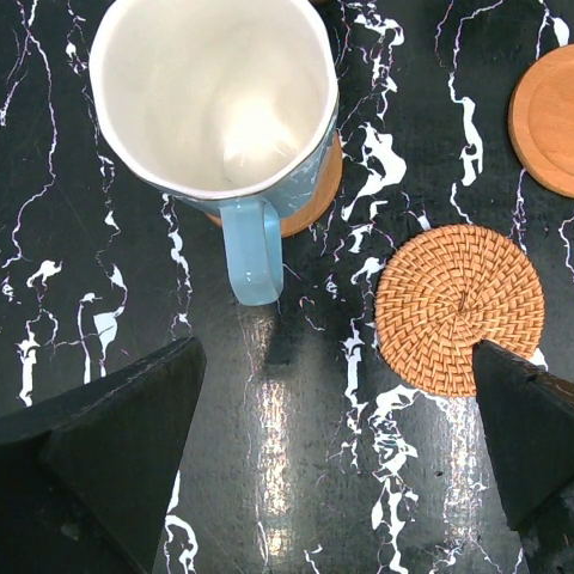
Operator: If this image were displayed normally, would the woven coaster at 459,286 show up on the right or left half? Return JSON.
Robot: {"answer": "right"}
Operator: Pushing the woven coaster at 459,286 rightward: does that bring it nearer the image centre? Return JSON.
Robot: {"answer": "no"}
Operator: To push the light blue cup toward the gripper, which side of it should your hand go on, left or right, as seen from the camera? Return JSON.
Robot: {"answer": "left"}
